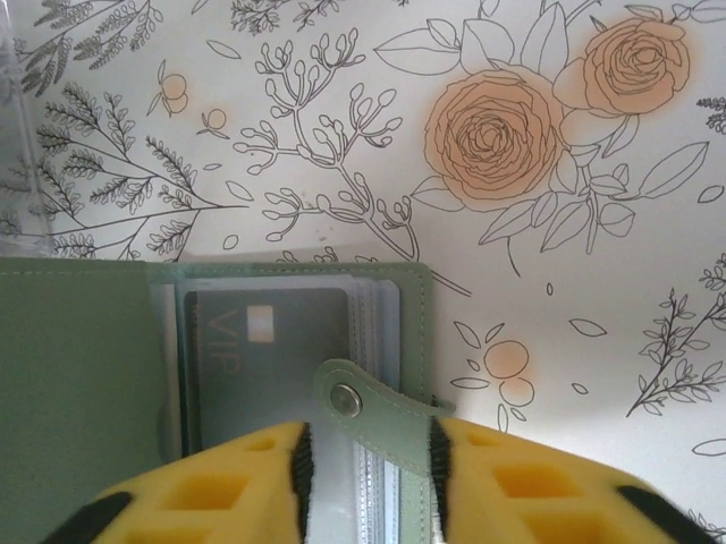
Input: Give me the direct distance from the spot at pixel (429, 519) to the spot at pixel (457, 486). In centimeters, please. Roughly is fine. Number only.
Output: 7
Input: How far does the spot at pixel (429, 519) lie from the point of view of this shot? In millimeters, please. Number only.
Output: 134
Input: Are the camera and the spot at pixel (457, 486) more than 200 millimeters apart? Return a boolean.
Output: False
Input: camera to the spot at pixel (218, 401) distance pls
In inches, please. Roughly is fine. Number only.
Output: 6
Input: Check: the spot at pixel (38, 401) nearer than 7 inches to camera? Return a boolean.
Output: True
